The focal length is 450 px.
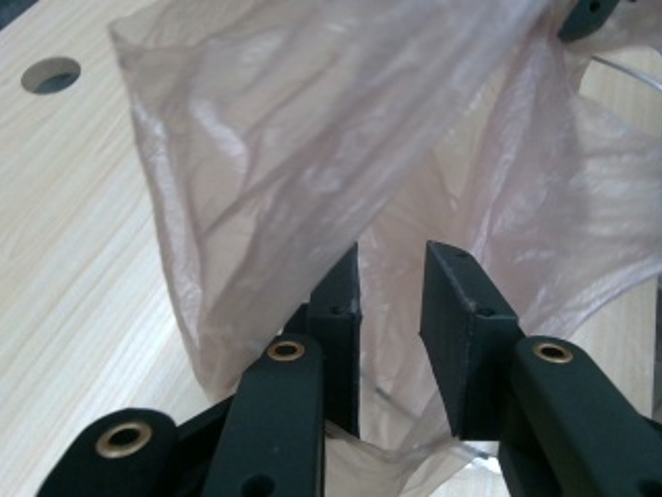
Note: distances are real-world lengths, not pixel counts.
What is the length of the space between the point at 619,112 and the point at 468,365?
0.40m

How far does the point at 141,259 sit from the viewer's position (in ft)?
1.03

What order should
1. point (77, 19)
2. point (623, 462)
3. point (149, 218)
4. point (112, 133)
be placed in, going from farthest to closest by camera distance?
1. point (77, 19)
2. point (112, 133)
3. point (149, 218)
4. point (623, 462)

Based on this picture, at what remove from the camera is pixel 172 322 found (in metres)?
0.29

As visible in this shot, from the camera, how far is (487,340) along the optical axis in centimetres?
7.6

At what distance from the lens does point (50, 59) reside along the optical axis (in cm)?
42.4

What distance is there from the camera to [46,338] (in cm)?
28.9

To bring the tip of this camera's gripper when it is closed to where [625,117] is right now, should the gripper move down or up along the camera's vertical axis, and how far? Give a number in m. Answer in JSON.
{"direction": "up", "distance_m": 0.120}

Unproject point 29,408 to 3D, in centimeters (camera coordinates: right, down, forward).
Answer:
(-17.5, 9.3, 26.8)

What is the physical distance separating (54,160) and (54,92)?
0.274 ft

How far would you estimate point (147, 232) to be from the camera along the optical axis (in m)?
0.33

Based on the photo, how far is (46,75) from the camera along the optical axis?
0.42 metres

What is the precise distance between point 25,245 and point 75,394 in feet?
0.40

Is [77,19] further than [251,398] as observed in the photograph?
Yes

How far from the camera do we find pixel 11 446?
25.8cm

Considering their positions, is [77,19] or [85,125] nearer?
[85,125]

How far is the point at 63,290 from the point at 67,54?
0.25 meters

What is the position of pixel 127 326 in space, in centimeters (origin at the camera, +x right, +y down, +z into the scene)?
(-12.9, 4.9, 29.1)

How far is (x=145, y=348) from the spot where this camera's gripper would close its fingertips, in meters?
0.22

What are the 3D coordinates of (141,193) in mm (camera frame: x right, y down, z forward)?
(-142, -41, 343)

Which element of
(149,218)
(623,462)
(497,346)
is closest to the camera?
(623,462)

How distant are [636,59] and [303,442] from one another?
0.50 metres

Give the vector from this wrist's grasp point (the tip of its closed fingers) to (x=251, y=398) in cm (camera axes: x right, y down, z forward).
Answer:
(-2.6, 1.3, -5.1)

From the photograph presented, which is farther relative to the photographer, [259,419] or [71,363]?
[71,363]

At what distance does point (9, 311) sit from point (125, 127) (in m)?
0.17

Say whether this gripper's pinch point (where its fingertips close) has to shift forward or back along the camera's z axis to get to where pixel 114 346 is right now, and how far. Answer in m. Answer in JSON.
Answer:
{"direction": "forward", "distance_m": 0.172}

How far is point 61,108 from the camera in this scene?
1.281ft
